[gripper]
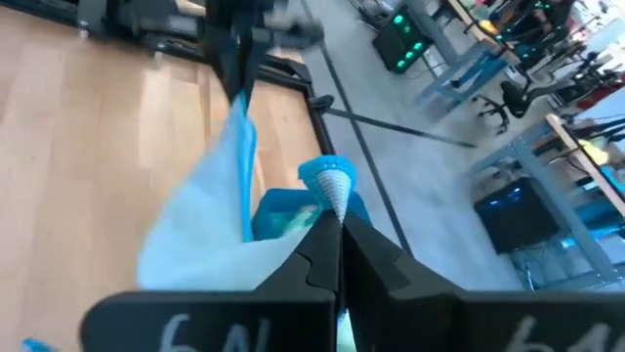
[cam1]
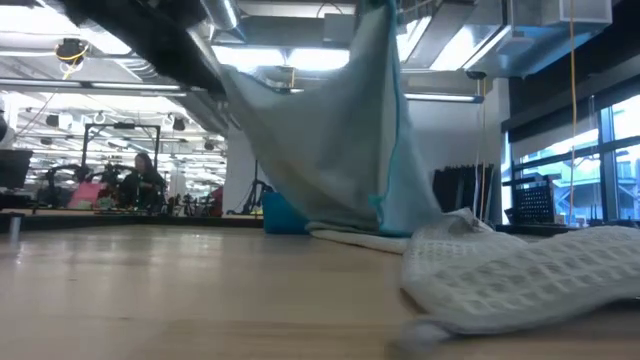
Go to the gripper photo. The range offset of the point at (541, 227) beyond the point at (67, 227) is 2.13 meters.
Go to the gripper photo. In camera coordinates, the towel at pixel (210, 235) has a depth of 0.16 meters.
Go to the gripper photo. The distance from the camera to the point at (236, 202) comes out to 0.17 meters.
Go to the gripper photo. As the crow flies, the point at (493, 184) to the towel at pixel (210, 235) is 3.47 meters.
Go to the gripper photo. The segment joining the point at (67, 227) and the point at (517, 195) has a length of 3.01 meters.
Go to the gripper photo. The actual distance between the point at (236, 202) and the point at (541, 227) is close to 2.98 meters.
